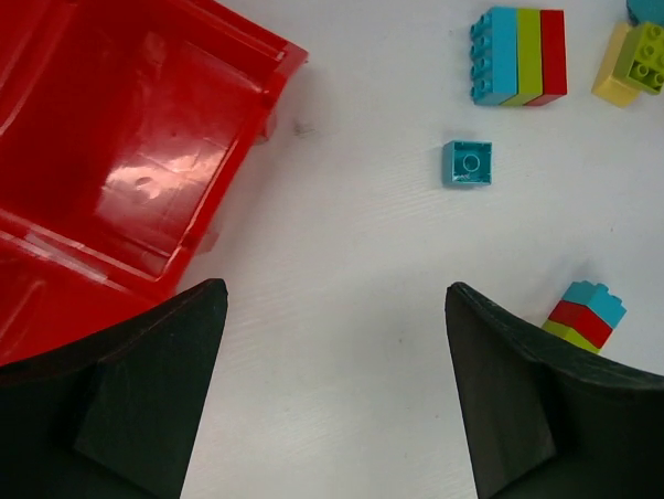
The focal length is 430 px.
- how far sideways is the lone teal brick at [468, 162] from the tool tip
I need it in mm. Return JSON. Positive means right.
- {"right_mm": 96}
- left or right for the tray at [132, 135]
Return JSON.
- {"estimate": "left"}
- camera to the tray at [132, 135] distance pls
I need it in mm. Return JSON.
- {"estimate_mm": 298}
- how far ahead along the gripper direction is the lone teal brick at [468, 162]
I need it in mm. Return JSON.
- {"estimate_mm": 174}
